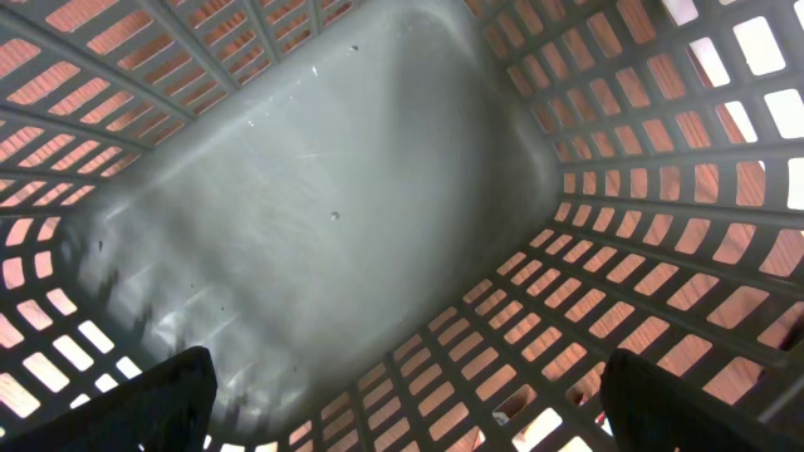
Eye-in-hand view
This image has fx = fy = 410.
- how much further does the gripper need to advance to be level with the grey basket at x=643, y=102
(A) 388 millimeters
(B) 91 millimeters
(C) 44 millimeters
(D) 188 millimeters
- D
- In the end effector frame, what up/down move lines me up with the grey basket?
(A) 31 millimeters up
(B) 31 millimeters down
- A
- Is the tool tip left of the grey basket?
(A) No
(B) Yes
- B
